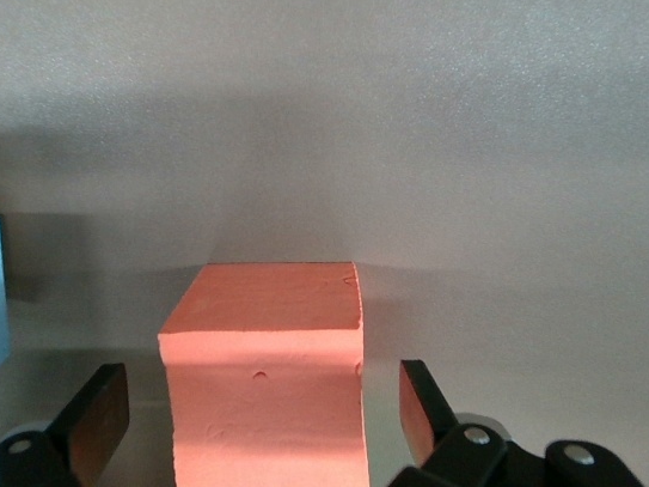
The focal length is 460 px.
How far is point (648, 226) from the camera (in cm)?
17.4
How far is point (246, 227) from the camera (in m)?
0.186
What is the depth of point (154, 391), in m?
0.206
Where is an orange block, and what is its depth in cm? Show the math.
Location: (269, 372)
Endpoints: (168, 381), (360, 373)
Size in the image = sqrt((360 - 168)^2 + (381 - 373)^2) = 192 px
Real size ≈ 5.6 cm
Distance = focal length * real size / size in the image = 460 * 5.6 / 192 = 13.4 cm
